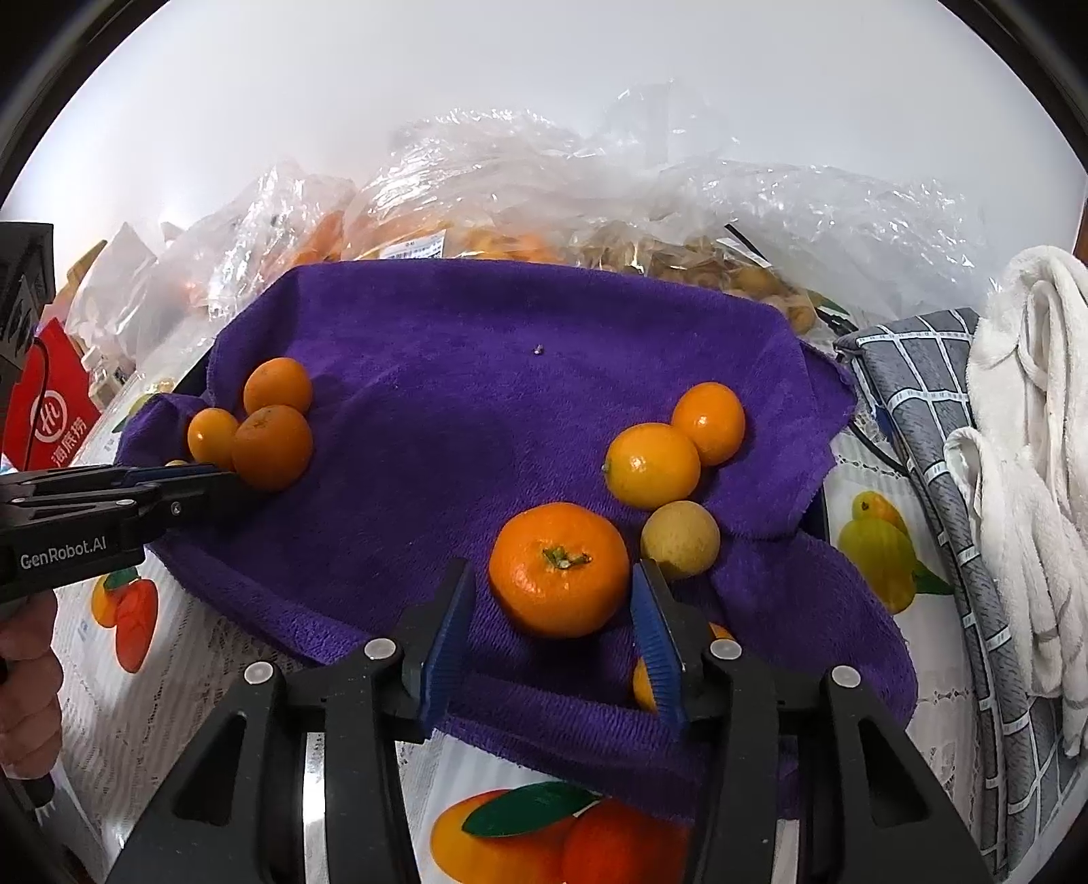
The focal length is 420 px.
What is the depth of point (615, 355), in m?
0.212
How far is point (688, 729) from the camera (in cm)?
6.4
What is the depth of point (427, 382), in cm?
20.2
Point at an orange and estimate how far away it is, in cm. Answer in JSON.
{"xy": [561, 566], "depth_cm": 10.5}
